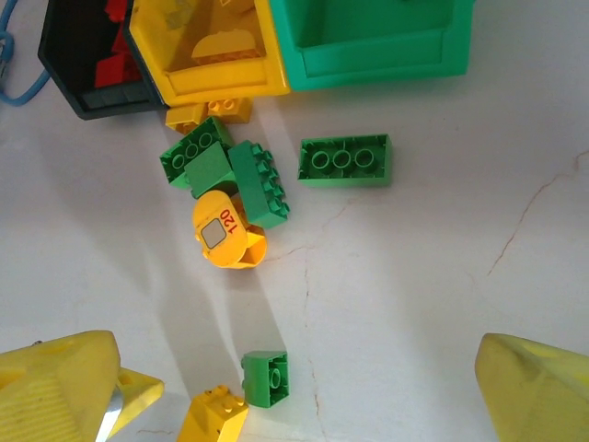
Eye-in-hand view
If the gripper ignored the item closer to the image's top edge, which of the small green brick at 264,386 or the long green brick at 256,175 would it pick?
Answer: the small green brick
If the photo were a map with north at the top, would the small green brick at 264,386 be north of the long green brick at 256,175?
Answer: no
